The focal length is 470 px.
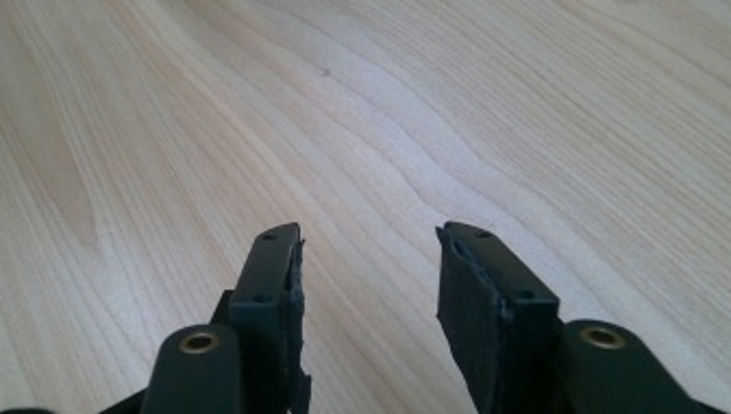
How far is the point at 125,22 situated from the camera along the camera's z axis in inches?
8.47

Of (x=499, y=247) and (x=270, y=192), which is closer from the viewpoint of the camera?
(x=499, y=247)

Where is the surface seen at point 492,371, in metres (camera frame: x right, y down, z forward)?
(0.020, 0.026, 0.076)

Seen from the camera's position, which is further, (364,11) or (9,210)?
(364,11)

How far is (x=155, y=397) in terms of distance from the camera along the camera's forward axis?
0.180 feet

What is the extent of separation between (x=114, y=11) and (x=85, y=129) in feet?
0.220

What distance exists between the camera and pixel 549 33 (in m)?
0.204

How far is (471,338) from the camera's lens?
8.6cm

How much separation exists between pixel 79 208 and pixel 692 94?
23.7cm

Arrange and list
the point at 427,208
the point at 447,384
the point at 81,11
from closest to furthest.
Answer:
1. the point at 447,384
2. the point at 427,208
3. the point at 81,11

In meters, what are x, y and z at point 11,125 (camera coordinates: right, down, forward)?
(-0.151, -0.035, 0.192)

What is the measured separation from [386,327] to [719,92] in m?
0.155

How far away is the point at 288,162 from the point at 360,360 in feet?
0.256

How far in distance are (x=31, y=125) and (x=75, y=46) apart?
0.044 meters

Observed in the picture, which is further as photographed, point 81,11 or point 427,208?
point 81,11

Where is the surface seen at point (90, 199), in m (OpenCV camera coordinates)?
(-0.106, -0.003, 0.175)

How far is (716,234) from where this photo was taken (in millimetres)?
164

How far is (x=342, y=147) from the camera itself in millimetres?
182

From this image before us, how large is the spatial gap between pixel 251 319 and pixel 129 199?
0.129m

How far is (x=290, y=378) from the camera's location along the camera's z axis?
76 mm

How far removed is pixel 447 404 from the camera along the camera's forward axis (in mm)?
142

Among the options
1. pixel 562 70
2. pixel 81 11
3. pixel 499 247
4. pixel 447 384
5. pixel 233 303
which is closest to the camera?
pixel 233 303

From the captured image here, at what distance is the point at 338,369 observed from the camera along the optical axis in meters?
0.146
